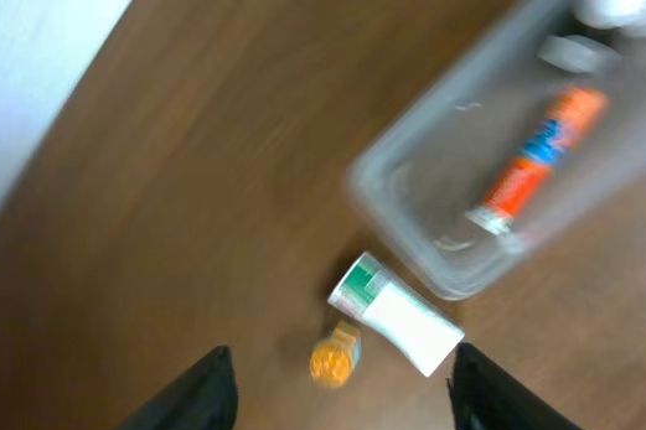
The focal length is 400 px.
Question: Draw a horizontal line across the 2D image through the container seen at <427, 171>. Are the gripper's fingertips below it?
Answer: Yes.

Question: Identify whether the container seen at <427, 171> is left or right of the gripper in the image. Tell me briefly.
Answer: That's right.

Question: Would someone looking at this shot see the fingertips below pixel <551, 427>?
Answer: No.

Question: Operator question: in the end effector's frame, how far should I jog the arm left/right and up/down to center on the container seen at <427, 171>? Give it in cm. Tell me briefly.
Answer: Go 8 centimetres to the right and 5 centimetres down.

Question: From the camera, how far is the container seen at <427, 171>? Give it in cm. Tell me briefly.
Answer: 39 centimetres from the camera.

